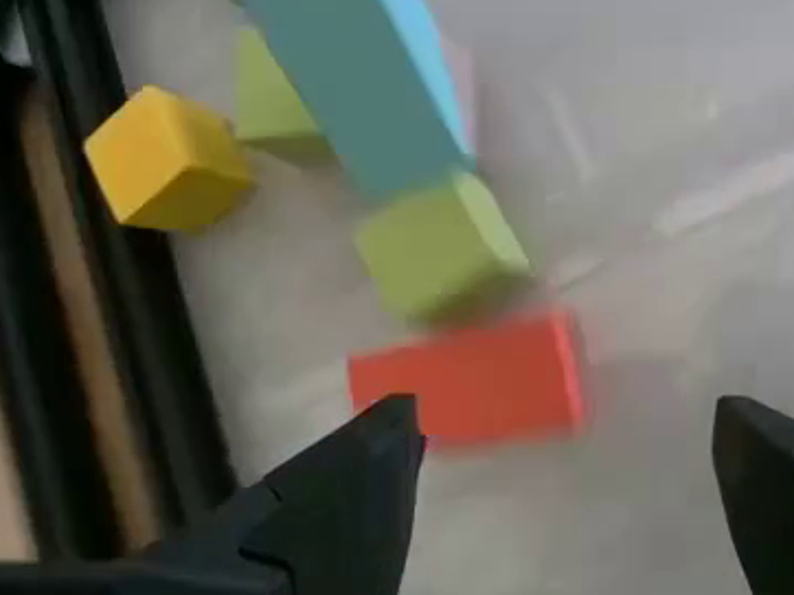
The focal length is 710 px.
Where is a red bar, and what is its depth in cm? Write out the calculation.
Position in the image: (488, 376)
Edge pixels: (456, 332), (480, 442)
Size in the image = √((480 − 456)² + (442 − 332)²) = 113 px
Actual size ≈ 2.9 cm
Distance = focal length × actual size / size in the image = 710 × 2.9 / 113 = 18.2 cm
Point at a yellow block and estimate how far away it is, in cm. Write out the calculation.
Position in the image: (165, 159)
Edge pixels: (136, 96), (197, 227)
Size in the image = √((197 − 136)² + (227 − 96)²) = 145 px
Actual size ≈ 4.2 cm
Distance = focal length × actual size / size in the image = 710 × 4.2 / 145 = 20.6 cm
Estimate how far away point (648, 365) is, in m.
0.18
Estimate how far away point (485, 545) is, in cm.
19.5
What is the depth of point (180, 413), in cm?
21.6
